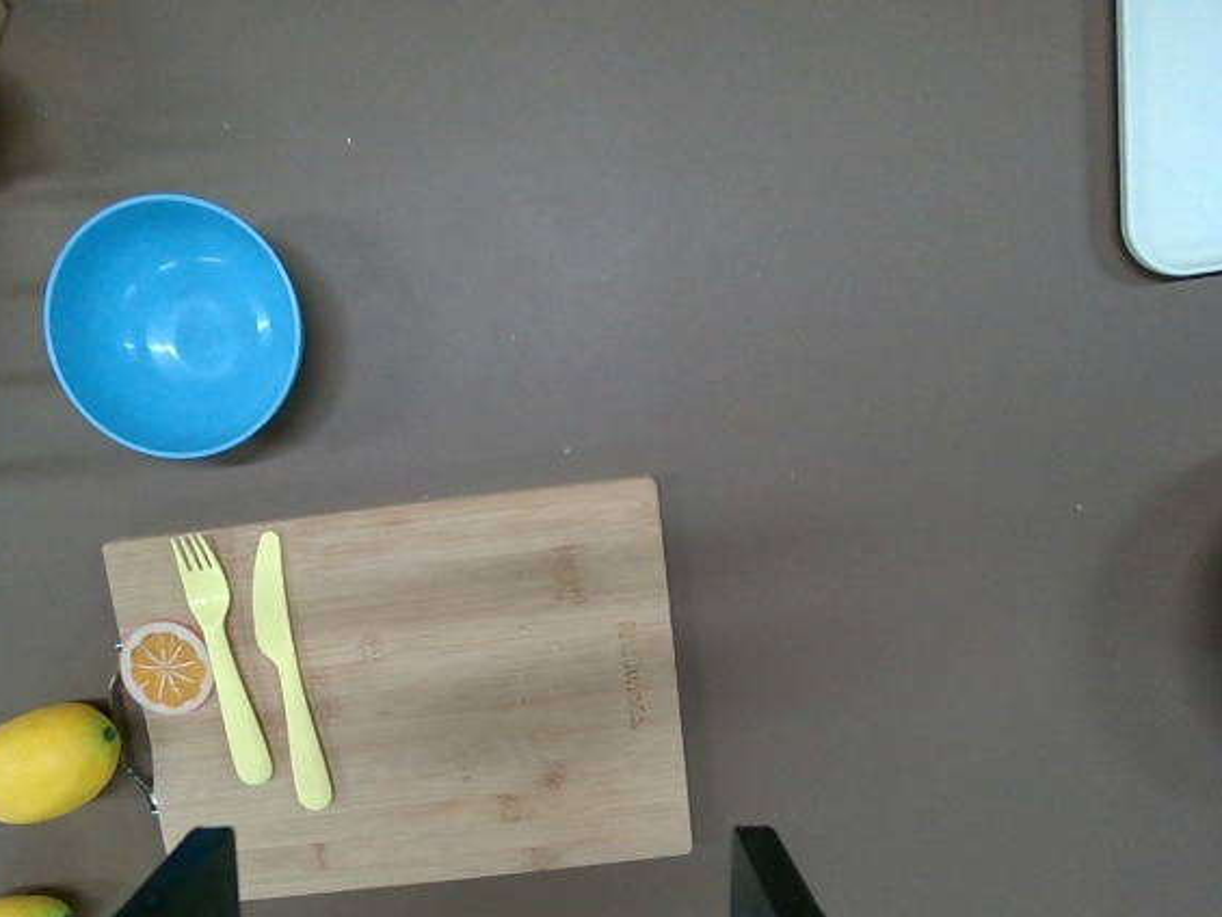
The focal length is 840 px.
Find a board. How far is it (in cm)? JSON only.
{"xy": [466, 671], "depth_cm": 50.5}
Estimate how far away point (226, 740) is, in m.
0.513
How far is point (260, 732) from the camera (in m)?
0.508
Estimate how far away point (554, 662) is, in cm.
50.4
